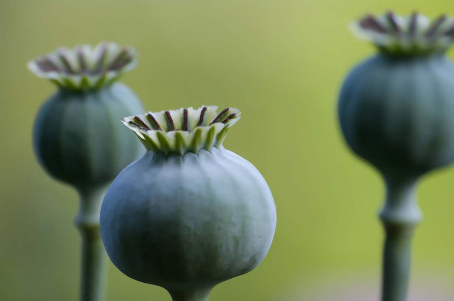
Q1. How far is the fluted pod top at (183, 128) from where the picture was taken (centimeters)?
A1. Approximately 24.9 centimeters

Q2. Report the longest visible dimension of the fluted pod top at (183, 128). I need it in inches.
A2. Approximately 1.0 inches

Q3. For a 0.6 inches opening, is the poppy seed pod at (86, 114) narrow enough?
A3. No

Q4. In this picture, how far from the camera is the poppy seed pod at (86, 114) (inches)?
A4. Approximately 12.3 inches

